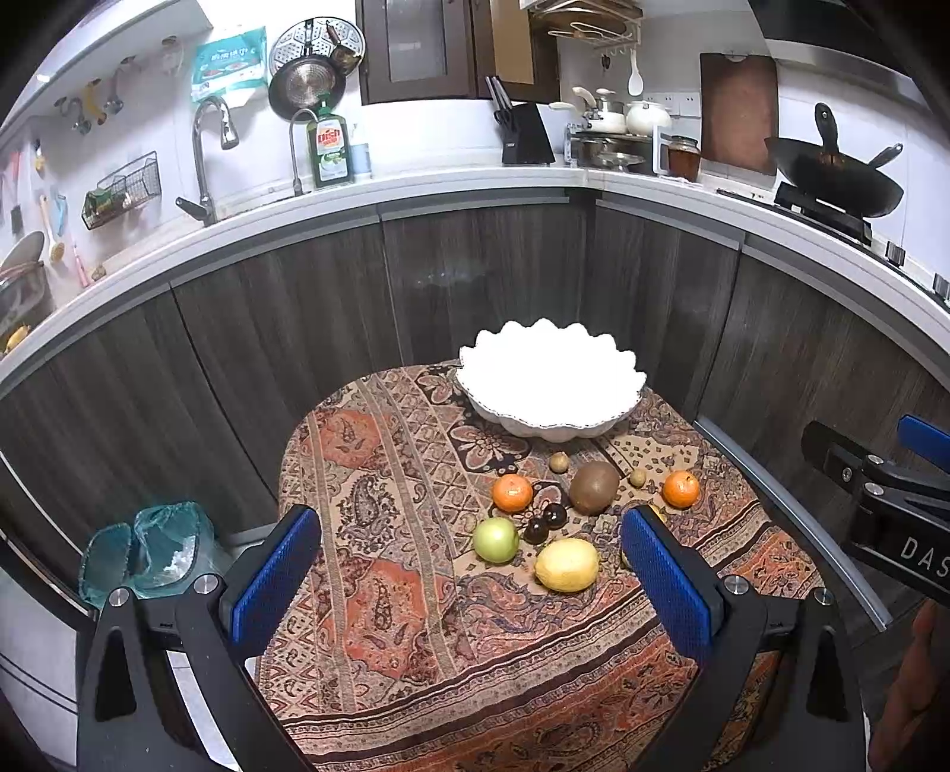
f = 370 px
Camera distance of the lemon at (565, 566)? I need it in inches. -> approximately 12.2 in
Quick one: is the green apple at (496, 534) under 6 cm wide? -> yes
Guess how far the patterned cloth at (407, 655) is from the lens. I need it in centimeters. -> approximately 28.2 cm
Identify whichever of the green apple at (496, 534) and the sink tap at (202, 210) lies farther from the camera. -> the sink tap
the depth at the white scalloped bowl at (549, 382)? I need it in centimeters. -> approximately 59.6 cm
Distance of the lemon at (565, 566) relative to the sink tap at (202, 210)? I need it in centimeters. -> approximately 110.5 cm
